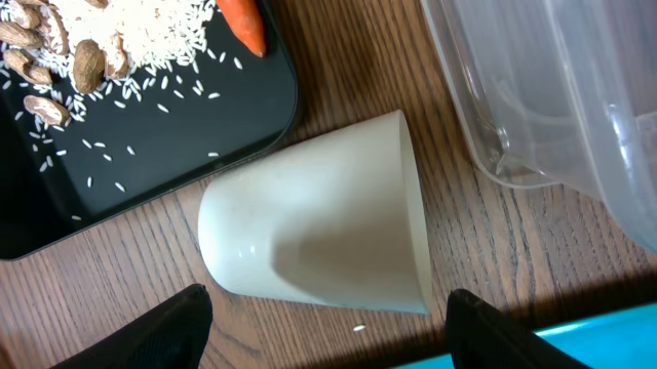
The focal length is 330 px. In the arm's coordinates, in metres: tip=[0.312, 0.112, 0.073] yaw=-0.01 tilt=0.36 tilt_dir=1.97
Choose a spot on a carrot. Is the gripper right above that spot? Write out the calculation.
Carrot: pixel (238, 21)
Spot straight below the gripper: (331, 285)
Offset right in the image ≈ -0.052 m
Offset up in the image ≈ 0.100 m
Image right, in the arm's axes = (cos(yaw), sin(yaw)) = (cos(-0.01), sin(-0.01)) = (1.000, -0.010)
Image up, in the arm's axes = (-sin(yaw), cos(yaw)) = (0.010, 1.000)
Move = offset right · image right + offset up · image up = -0.052 · (1.000, -0.010) + 0.100 · (0.010, 1.000) = (-0.051, 0.101) m
New position = tip + move = (0.312, 0.112) + (-0.051, 0.101) = (0.261, 0.213) m
Distance to move = √((-0.051)² + 0.101²) = 0.113 m
Lined up (within 0.02 m)? 0.113 ≥ 0.02, so no
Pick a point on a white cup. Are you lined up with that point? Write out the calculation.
White cup: pixel (313, 227)
Spot straight below the gripper: (331, 285)
Offset right in the image ≈ -0.006 m
Offset up in the image ≈ 0.019 m
Image right, in the arm's axes = (cos(yaw), sin(yaw)) = (cos(-0.01), sin(-0.01)) = (1.000, -0.010)
Image up, in the arm's axes = (-sin(yaw), cos(yaw)) = (0.010, 1.000)
Move = offset right · image right + offset up · image up = -0.006 · (1.000, -0.010) + 0.019 · (0.010, 1.000) = (-0.006, 0.019) m
New position = tip + move = (0.312, 0.112) + (-0.006, 0.019) = (0.306, 0.131) m
Distance to move = √((-0.006)² + 0.019²) = 0.01992 m
Lined up (within 0.02 m)? 0.01992 < 0.02, so yes
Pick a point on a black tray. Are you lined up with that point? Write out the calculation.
Black tray: pixel (236, 124)
Spot straight below the gripper: (331, 285)
Offset right in the image ≈ -0.062 m
Offset up in the image ≈ 0.054 m
Image right, in the arm's axes = (cos(yaw), sin(yaw)) = (cos(-0.01), sin(-0.01)) = (1.000, -0.010)
Image up, in the arm's axes = (-sin(yaw), cos(yaw)) = (0.010, 1.000)
Move = offset right · image right + offset up · image up = -0.062 · (1.000, -0.010) + 0.054 · (0.010, 1.000) = (-0.061, 0.055) m
New position = tip + move = (0.312, 0.112) + (-0.061, 0.055) = (0.251, 0.167) m
Distance to move = √((-0.061)² + 0.055²) = 0.082 m
Lined up (within 0.02 m)? 0.082 ≥ 0.02, so no
